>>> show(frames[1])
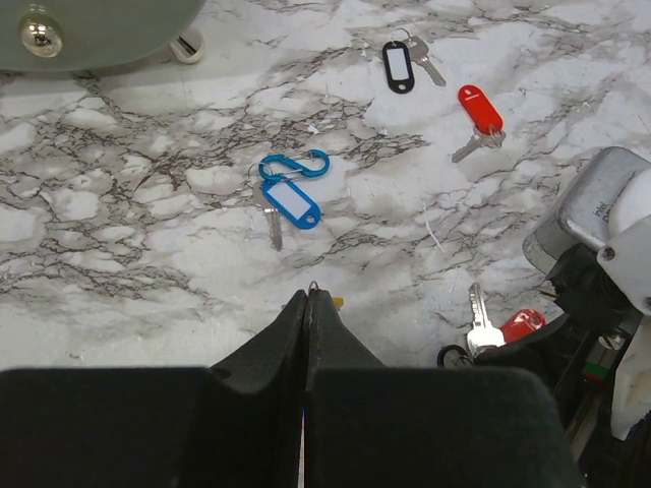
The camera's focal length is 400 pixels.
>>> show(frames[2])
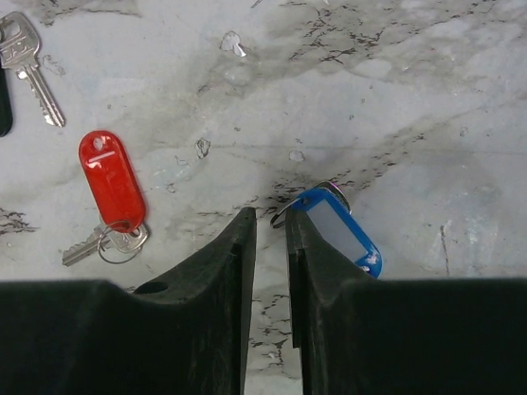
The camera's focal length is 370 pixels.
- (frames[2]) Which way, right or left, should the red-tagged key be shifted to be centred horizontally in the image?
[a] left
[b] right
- [b] right
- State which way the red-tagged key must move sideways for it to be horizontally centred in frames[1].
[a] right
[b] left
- [b] left
